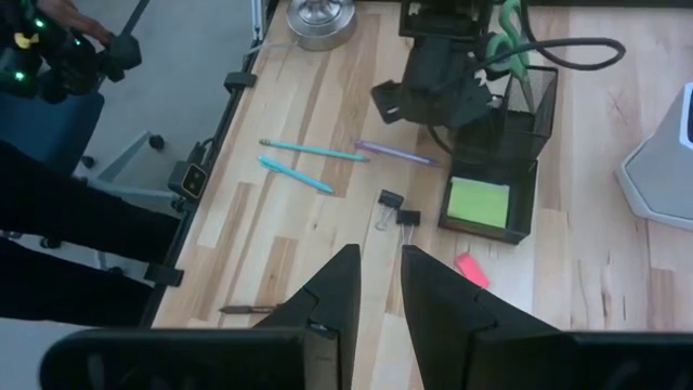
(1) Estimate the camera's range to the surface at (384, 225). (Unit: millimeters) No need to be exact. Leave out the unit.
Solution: 499
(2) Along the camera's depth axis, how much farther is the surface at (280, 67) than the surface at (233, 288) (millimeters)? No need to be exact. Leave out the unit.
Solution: 143
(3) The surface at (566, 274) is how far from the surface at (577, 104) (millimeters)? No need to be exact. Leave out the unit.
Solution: 261
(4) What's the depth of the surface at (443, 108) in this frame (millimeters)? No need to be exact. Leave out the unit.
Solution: 351
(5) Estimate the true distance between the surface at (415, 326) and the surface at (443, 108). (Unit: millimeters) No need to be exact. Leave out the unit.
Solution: 300
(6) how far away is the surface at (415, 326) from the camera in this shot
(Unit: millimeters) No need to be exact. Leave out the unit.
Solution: 89
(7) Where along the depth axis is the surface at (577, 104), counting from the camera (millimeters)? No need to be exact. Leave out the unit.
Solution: 522
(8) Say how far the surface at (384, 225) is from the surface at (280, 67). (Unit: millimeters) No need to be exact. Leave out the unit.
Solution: 358
